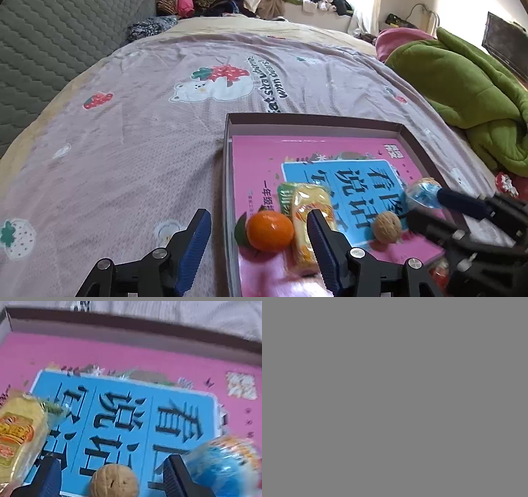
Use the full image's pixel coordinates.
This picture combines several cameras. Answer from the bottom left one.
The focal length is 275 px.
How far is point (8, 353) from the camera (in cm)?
27.0
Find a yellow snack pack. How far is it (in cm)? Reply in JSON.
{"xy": [10, 440], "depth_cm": 18.1}
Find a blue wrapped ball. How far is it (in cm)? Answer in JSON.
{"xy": [228, 473], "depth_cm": 13.7}
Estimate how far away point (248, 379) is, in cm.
25.1
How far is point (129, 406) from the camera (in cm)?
23.1
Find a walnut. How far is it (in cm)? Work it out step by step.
Position in the image: (115, 488)
Endpoints: (89, 490), (138, 490)
Size in pixels = 138 − 89 = 49 px
Real size ≈ 3.1 cm
Distance from the camera = focal length × real size / size in pixels = 275 × 3.1 / 49 = 17.4 cm
